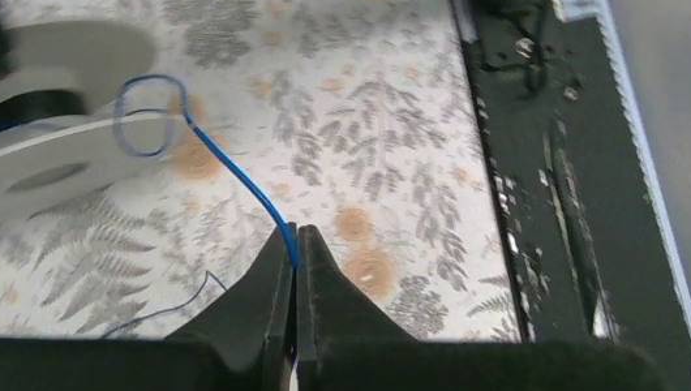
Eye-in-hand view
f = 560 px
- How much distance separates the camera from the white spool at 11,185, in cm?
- About 31.4 cm.
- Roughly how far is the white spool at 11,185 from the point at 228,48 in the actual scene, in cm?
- About 22.7 cm apart.
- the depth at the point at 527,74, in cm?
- 48.4 cm.
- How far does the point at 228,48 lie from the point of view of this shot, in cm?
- 48.1 cm, roughly.
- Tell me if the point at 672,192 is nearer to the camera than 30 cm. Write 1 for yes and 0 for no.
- 0
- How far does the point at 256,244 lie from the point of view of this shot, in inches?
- Depth: 18.0 in.
